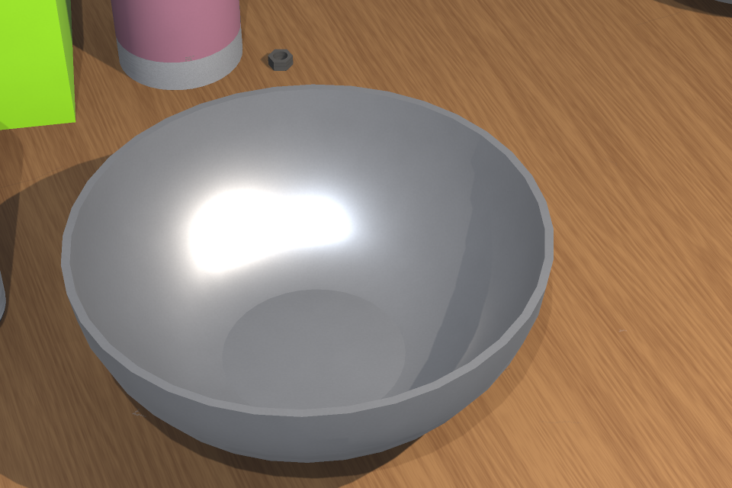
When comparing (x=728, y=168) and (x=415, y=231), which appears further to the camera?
(x=728, y=168)

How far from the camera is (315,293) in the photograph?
637 mm

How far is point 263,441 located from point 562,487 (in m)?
0.111

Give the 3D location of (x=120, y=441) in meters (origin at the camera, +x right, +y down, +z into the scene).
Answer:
(-0.086, 0.069, 0.589)

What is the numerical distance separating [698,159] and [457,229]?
0.424 feet

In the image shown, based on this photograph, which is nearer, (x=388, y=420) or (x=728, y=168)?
(x=388, y=420)

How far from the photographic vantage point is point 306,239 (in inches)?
25.53

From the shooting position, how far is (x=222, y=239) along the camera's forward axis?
641mm

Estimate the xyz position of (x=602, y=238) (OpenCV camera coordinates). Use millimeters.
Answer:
(94, -2, 664)

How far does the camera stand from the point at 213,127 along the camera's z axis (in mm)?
633

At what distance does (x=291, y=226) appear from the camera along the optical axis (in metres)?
0.649

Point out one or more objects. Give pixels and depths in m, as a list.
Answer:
- nut (280,59): 0.754 m

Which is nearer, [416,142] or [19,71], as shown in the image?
[416,142]

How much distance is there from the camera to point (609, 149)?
0.705 meters

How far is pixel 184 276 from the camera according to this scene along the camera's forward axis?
0.629 meters

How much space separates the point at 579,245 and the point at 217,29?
0.187 metres

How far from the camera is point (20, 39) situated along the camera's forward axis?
69.1 centimetres

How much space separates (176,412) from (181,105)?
0.233 meters
